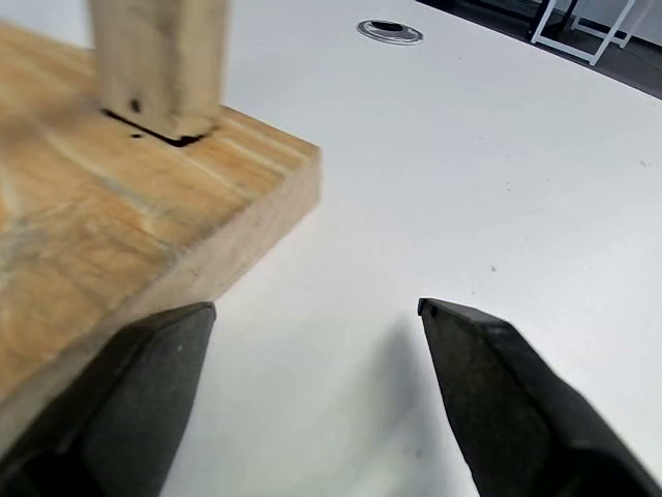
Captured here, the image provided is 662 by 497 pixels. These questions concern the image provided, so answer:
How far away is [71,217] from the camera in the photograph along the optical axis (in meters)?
0.09

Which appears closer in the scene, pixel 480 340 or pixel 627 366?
pixel 480 340

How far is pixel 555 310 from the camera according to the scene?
4.95 inches

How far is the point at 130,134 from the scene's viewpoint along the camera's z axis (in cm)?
12.4

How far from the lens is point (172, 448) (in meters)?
0.07

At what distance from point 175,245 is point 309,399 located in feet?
0.20

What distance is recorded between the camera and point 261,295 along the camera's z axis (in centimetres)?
11.7

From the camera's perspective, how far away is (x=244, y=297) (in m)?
0.12

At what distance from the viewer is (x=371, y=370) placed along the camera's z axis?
0.10 m

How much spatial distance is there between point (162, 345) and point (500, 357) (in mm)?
71

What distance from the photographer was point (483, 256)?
0.14 metres

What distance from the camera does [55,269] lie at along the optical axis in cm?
8.3

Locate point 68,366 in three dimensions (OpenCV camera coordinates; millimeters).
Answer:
(-61, 22, 74)

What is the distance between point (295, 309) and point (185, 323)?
4.3 centimetres

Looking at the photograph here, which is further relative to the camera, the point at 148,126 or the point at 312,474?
the point at 148,126

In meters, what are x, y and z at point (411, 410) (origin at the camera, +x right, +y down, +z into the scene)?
(0.026, 0.043, 0.097)

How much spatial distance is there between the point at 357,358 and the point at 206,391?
0.05m

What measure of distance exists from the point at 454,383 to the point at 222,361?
69mm

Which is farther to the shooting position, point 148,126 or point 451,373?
point 148,126

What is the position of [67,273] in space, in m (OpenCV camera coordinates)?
(-0.068, 0.000, 0.082)
